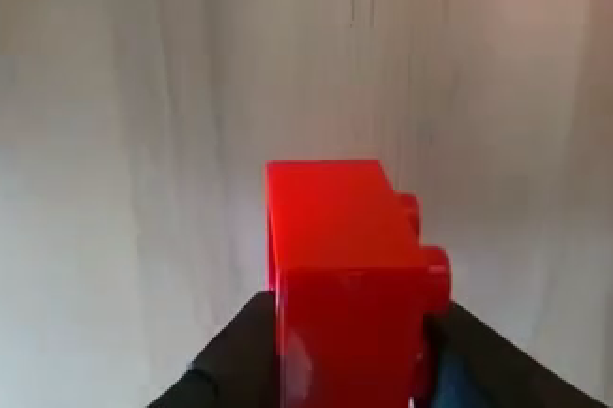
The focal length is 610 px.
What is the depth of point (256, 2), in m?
0.11
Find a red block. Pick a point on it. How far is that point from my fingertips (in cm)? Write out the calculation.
Where the fingertips would meet: at (349, 324), depth ≈ 11.0 cm
Red block: at (341, 326), depth ≈ 7.9 cm
Forward = object depth - fingertip depth = 7.9 - 11.0 = -3.1 cm
Right of the fingertips ≈ -0.4 cm
Down from the fingertips ≈ -0.5 cm
Distance = sqrt(forward^2 + right^2 + down^2) = sqrt((-3.1)^2 + (-0.4)^2 + (-0.5)^2) = 3.2 cm
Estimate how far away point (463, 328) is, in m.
0.09
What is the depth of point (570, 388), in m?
0.07
